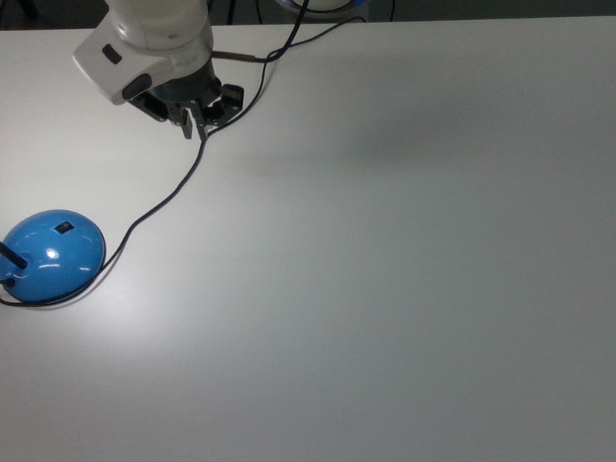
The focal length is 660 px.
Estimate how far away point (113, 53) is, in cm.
60.5
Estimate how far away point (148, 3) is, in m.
0.539
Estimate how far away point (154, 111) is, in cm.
75.9
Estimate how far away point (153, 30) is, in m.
0.576
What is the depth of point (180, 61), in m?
0.620
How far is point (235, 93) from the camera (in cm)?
74.2
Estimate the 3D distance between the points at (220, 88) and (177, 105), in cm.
5.6
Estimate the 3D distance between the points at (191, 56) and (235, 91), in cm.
12.1
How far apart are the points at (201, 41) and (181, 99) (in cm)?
8.7
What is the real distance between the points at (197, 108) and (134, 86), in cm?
13.1
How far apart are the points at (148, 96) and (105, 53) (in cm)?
14.4
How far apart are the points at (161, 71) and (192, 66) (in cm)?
3.1
